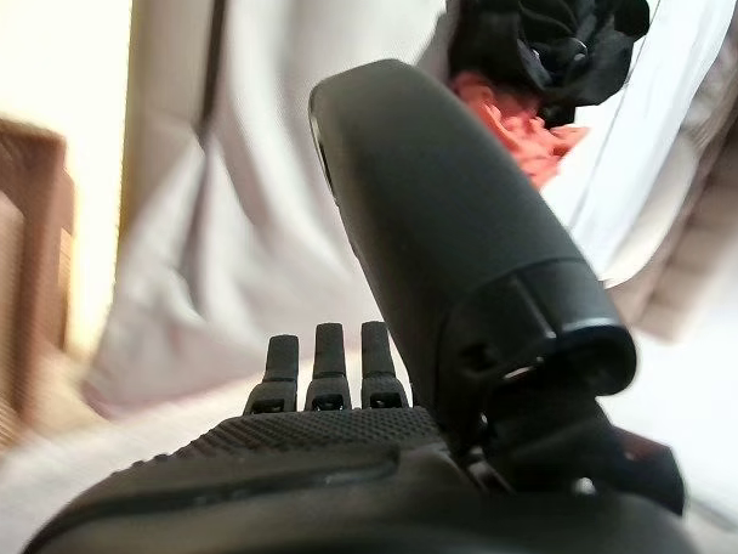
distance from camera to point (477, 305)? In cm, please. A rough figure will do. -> 5
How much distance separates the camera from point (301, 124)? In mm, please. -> 424
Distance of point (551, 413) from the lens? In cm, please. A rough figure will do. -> 5
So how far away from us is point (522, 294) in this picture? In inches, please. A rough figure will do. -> 2
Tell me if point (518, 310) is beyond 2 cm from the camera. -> yes
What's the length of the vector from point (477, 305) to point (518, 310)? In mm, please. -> 5
